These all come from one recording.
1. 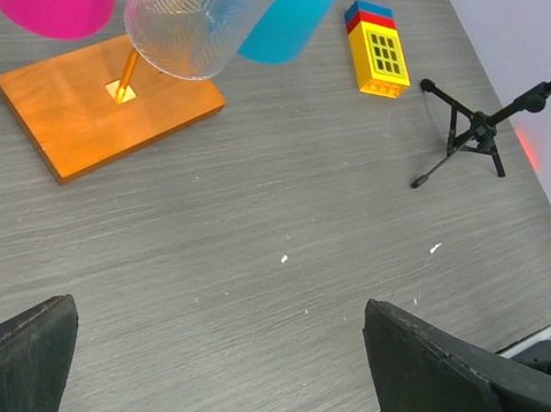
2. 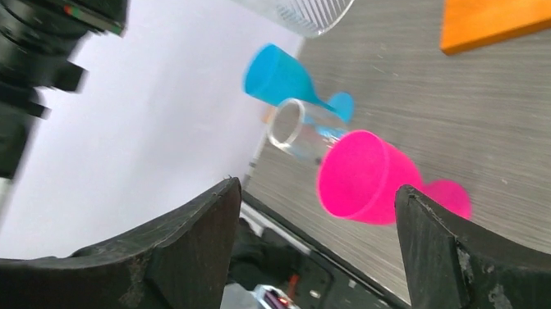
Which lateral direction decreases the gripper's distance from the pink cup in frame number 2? Right
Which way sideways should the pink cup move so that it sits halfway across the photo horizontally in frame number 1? Right
